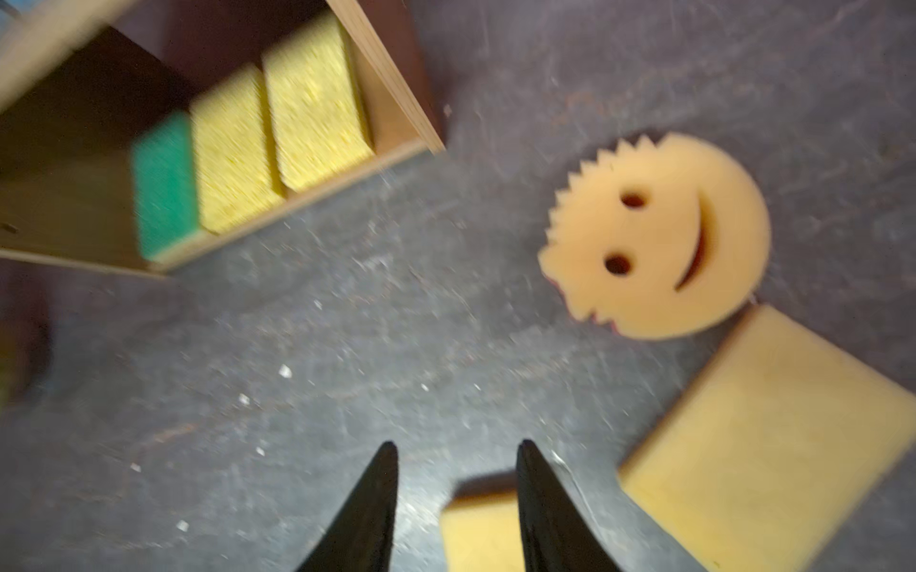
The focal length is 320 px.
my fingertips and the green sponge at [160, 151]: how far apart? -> Approx. 14.8 inches.
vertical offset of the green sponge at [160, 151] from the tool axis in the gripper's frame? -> 2.1 inches up.
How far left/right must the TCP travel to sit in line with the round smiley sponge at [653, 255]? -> 4.1 inches to the right.
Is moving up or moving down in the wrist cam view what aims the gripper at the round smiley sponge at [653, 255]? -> Up.
